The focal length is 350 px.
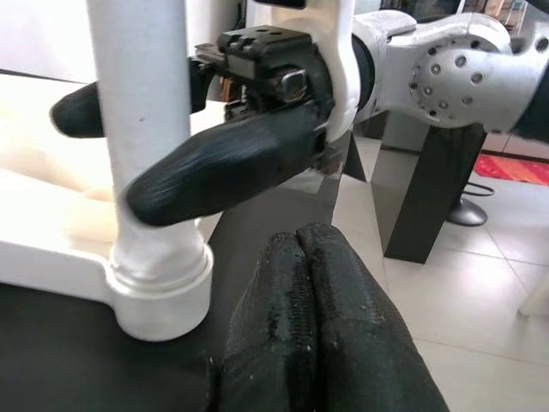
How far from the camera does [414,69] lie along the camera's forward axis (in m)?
0.20

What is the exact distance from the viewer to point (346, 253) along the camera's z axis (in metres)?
0.08

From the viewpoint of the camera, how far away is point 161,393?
0.639ft

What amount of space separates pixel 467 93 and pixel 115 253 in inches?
8.67

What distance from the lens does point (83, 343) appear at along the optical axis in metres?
0.21

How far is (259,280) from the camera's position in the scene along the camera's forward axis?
0.231ft

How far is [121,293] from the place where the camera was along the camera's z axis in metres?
0.20

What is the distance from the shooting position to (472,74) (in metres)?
0.19

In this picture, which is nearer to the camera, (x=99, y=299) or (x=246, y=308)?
(x=246, y=308)

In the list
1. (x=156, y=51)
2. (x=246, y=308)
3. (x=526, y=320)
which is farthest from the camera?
(x=526, y=320)

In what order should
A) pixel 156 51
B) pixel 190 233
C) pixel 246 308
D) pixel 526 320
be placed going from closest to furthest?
pixel 246 308, pixel 156 51, pixel 190 233, pixel 526 320

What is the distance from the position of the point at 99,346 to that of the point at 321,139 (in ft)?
0.60

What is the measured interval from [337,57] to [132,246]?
145 millimetres

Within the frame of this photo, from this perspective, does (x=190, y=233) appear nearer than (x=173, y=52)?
No

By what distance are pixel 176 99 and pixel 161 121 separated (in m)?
0.01

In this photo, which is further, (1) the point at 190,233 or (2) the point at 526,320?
(2) the point at 526,320

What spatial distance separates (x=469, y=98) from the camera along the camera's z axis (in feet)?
0.65

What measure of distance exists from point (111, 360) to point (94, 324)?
31mm

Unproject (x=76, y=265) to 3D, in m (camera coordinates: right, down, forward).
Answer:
(-0.130, 0.039, 0.227)

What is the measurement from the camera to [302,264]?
0.250ft

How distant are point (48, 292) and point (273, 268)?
0.781 ft

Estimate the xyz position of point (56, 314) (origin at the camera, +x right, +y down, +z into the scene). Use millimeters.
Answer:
(-144, 71, 229)

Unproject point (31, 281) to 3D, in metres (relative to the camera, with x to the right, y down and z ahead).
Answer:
(-0.169, 0.052, 0.240)
